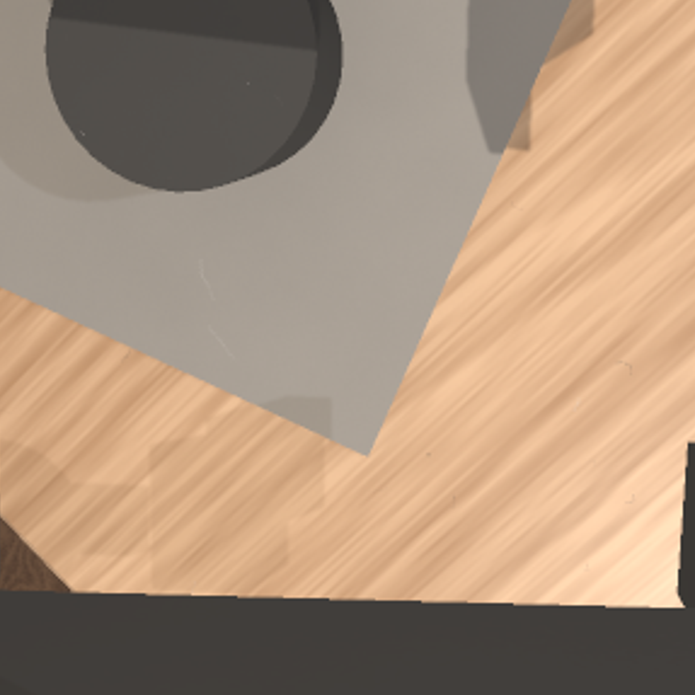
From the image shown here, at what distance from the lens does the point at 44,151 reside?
9.93 inches

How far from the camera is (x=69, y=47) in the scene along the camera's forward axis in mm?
215

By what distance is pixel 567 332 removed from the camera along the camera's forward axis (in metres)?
0.246

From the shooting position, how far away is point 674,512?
0.251 metres

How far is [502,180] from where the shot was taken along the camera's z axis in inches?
9.50

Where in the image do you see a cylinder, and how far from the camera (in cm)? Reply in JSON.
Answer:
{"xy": [192, 52], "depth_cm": 21.2}

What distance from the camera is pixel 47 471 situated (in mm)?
270

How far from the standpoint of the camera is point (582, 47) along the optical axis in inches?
9.18
